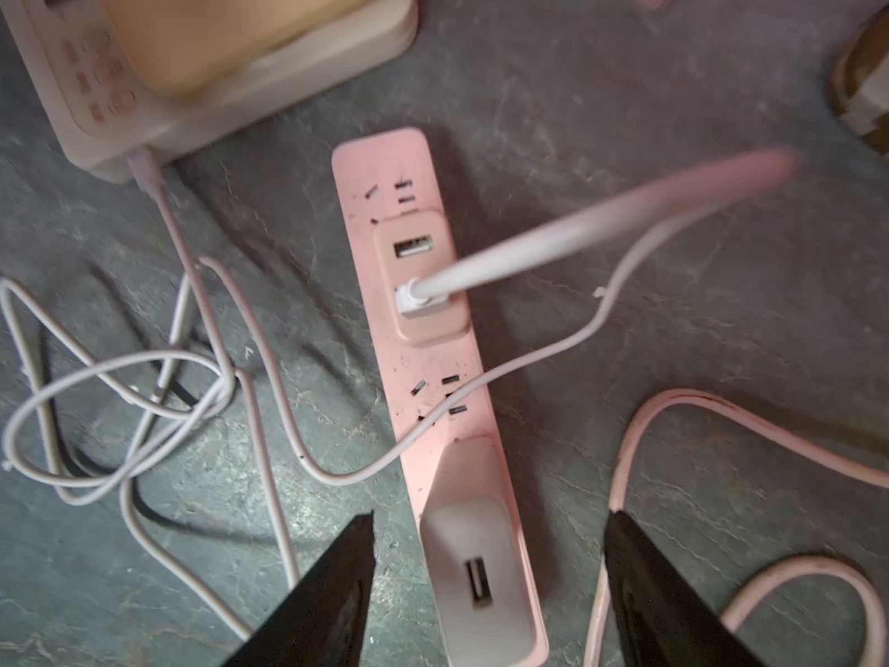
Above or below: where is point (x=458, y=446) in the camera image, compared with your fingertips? Above
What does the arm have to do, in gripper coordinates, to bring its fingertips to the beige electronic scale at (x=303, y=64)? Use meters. 0.087 m left, 0.112 m up, 0.146 m forward
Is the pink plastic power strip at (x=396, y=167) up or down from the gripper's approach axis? Up
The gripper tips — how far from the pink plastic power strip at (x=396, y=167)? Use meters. 0.144 m
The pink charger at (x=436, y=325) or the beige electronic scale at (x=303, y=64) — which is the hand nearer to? The pink charger
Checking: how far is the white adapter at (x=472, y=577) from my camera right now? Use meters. 0.105 m
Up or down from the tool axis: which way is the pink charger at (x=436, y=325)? Up
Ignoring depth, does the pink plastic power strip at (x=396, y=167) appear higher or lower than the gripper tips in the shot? Higher
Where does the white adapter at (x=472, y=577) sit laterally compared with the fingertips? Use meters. 0.004 m left
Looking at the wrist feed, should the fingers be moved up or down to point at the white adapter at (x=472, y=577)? Down
